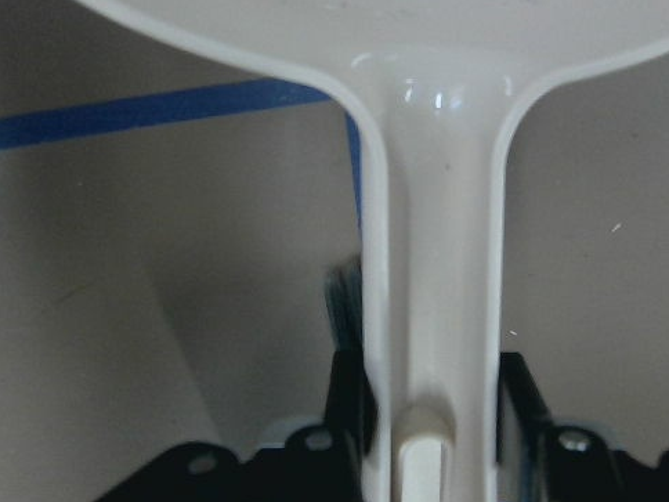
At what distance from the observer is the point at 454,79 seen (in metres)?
0.14

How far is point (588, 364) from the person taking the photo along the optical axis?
270 mm

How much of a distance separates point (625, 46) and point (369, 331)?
0.08 m

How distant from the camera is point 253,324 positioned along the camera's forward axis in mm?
240

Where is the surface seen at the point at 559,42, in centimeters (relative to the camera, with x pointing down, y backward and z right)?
(-4.7, -14.0, 5.1)

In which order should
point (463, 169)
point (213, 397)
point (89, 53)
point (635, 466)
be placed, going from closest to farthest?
point (635, 466) → point (463, 169) → point (89, 53) → point (213, 397)

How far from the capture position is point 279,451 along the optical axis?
0.360ft

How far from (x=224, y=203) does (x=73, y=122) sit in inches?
2.02

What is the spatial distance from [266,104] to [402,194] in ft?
0.25

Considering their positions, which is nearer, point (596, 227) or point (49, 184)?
point (49, 184)

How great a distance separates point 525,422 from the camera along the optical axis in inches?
4.69

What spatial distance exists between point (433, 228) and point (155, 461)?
7.5 cm

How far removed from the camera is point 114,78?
0.19 meters

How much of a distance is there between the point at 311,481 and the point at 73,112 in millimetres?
142

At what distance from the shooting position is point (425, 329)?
0.15 metres

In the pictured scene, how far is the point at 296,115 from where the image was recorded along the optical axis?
0.668 ft

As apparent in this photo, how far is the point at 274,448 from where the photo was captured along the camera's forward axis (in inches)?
4.35

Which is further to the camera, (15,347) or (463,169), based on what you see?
(15,347)

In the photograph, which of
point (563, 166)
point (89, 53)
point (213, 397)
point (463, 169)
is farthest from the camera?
point (213, 397)

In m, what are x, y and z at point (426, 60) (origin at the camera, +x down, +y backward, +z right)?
(-0.043, -0.140, 0.021)

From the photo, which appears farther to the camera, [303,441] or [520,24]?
[520,24]

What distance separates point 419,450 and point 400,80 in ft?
0.28

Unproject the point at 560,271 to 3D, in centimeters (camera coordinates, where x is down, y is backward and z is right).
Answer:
(0.8, -24.6, 8.8)
